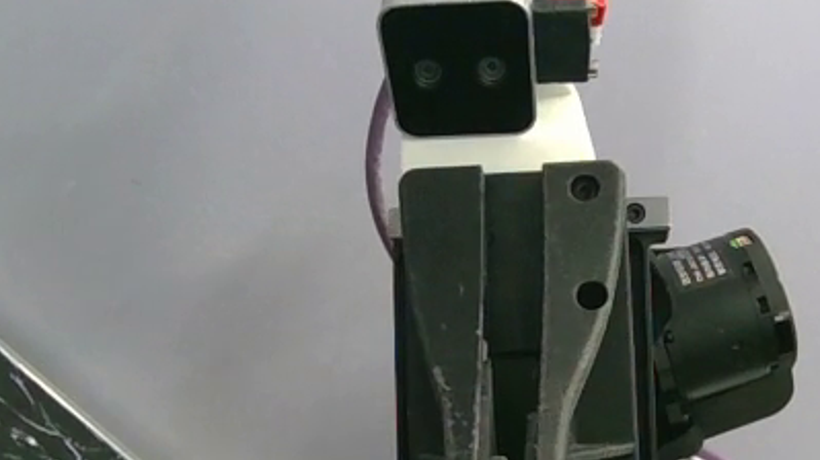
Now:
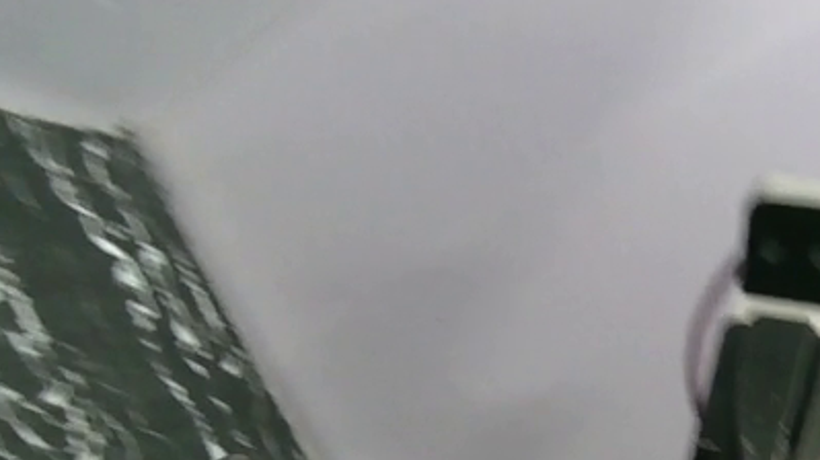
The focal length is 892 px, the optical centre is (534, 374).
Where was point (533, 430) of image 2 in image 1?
[281, 282]
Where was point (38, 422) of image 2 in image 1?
out of view
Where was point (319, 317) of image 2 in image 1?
out of view
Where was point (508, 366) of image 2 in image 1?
[233, 218]
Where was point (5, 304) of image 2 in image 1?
out of view
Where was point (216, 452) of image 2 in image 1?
out of view
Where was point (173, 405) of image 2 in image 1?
out of view
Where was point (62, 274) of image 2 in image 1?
out of view
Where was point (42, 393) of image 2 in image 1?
out of view
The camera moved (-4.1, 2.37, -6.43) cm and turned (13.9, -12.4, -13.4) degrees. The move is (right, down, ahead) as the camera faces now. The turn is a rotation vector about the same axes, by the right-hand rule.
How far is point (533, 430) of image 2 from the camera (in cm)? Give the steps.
Match in image 1: (281, 282)
Lens distortion: small
With the camera's turn undone = (281, 282) rotated by (-13.9, 12.4, 13.4) degrees = (482, 466)
Shift in x = 482 - 533 = -51 px
Pixels from centre = 482 - 534 = -52 px
Depth = (focal length * move right - pixels from centre * move ahead) / shift = (892 * (-4.1) - (-52) * (-6.43)) / (-51) = (-3657.2 - 334.36) / (-51) = -3991.56 / (-51) = 78.3 cm
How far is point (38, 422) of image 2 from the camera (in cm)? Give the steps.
Match in image 1: out of view, so can't triangulate
Estimated depth ~ 54.0 cm
